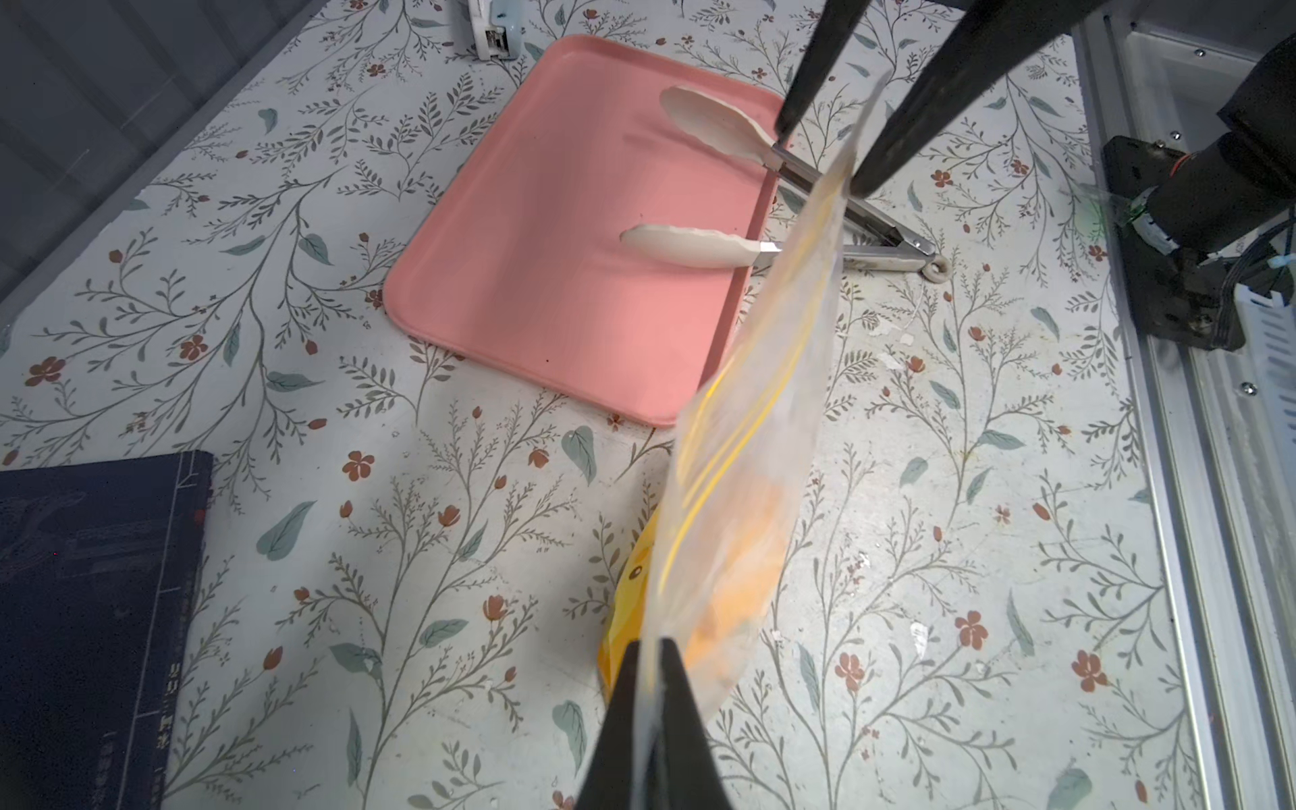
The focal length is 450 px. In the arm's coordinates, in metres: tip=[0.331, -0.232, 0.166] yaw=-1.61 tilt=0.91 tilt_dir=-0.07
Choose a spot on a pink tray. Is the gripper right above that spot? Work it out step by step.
Pink tray: pixel (515, 282)
Where the gripper would land: (636, 645)
Gap right in the image ≈ -0.084 m
Gap up in the image ≈ 0.205 m
Image right, in the arm's axes = (cos(yaw), sin(yaw)) = (cos(-1.61), sin(-1.61)) = (-0.039, -0.999)
Image up, in the arm's axes = (-sin(yaw), cos(yaw)) = (0.999, -0.039)
Move = gap right × image right + gap up × image up = -0.084 × (-0.039, -0.999) + 0.205 × (0.999, -0.039) = (0.208, 0.076) m
New position = tip + move = (0.331, -0.232) + (0.208, 0.076) = (0.539, -0.156) m
Length of the move = √(0.208² + 0.076²) = 0.221 m
Lined up (within 0.02 m)? 0.221 ≥ 0.02, so no
